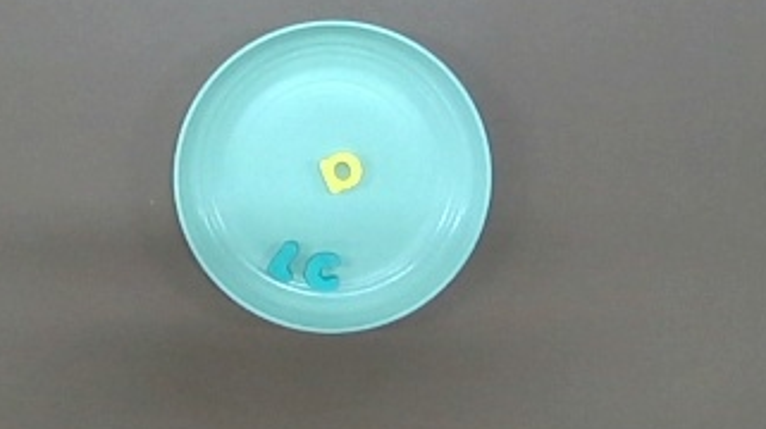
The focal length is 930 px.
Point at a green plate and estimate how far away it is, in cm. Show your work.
Location: (323, 89)
Edge pixels: (175, 177), (490, 177)
Apparent span = 490 − 175 = 315 px
Actual span ≈ 19.6 cm
Depth = focal length × actual span / apparent span = 930 × 19.6 / 315 = 57.9 cm
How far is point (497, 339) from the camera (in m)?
0.609
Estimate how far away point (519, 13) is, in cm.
58.7
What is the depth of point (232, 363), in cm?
61.0
